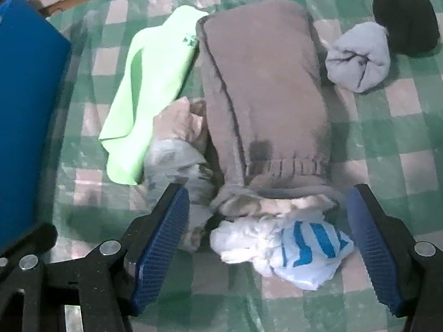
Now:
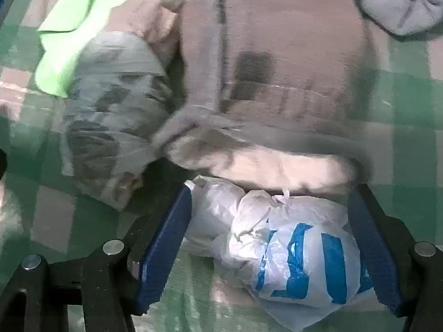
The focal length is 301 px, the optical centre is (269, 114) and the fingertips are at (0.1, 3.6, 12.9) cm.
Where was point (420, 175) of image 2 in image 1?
[393, 189]
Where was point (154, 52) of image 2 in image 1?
[195, 148]
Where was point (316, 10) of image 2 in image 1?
[292, 100]
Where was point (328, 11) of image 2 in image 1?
[300, 100]
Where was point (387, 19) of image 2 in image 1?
[349, 83]
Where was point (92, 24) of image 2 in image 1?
[141, 129]
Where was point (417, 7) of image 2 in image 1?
[368, 69]
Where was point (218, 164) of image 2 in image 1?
[252, 210]
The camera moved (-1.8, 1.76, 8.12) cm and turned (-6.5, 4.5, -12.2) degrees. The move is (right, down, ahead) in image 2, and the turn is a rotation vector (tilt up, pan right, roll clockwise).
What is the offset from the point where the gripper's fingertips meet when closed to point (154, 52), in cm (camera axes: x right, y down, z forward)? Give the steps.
Same point in image 1: (195, 148)
Lens distortion: too large to triangulate
Depth by eye ≈ 14.5 cm
Right of the camera ≈ -5.9 cm
Down from the camera ≈ -3.2 cm
From the fingertips = (right, down, depth) - fingertips = (-5.9, -3.2, 14.5) - (0.1, 3.6, 12.9) = (-6.0, -6.8, 1.6) cm
Would closing now pinch that exact spot? no
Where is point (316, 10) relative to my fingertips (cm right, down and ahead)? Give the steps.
Same point in image 1: (292, 100)
Lens distortion: too large to triangulate
Depth by eye ≈ 13.6 cm
Right of the camera ≈ 2.2 cm
Down from the camera ≈ -5.0 cm
From the fingertips = (right, down, depth) - fingertips = (2.2, -5.0, 13.6) - (0.1, 3.6, 12.9) = (2.1, -8.6, 0.7) cm
Would closing now pinch that exact spot? no
